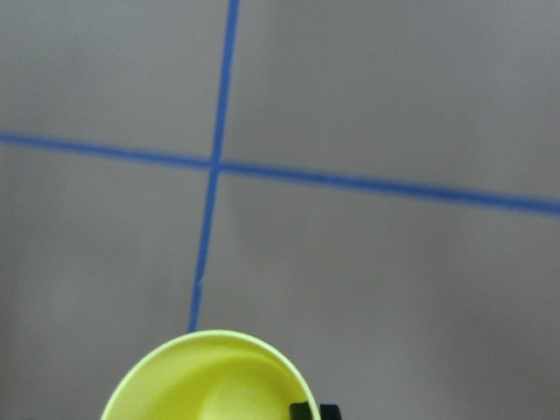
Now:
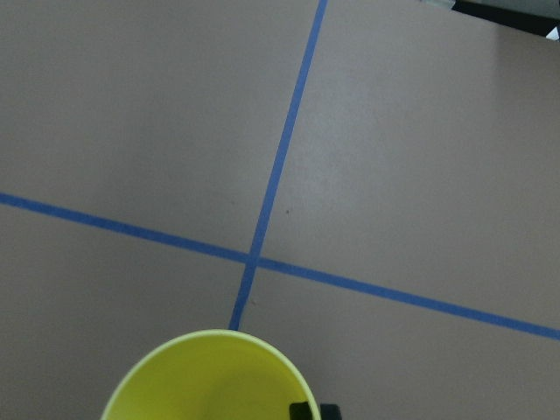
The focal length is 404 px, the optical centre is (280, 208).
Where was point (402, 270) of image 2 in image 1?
out of view
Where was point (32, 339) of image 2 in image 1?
out of view
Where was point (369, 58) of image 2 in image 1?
out of view
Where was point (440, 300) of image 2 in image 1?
out of view
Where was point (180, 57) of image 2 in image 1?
[458, 142]
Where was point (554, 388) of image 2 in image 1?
out of view
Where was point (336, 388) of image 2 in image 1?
out of view
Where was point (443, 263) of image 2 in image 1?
out of view
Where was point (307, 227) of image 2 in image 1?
out of view
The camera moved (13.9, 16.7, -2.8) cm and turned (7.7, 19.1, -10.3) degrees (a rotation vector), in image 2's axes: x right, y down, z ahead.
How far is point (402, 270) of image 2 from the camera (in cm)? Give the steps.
Match in image 1: out of view, so can't triangulate
Depth by eye ≈ 38.8 cm
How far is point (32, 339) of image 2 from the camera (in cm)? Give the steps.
Match in image 1: out of view, so can't triangulate
Depth by eye ≈ 32.4 cm
